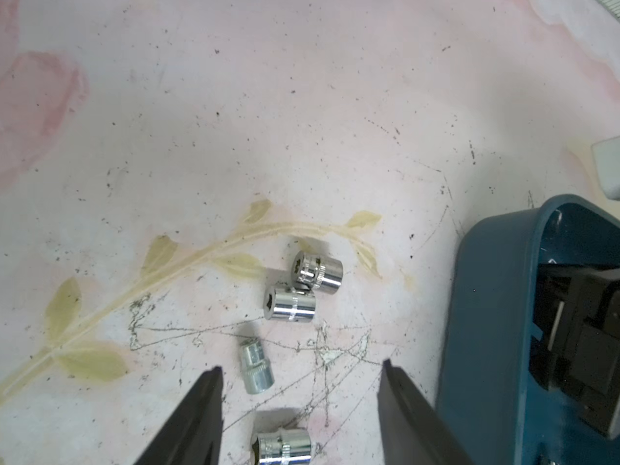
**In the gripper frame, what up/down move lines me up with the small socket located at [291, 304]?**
Down 0.039 metres.

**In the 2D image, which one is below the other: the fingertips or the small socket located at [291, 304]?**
The fingertips.

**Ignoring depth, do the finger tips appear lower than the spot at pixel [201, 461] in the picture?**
No.

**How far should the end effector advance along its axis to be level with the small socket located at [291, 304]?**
Approximately 0.074 metres.

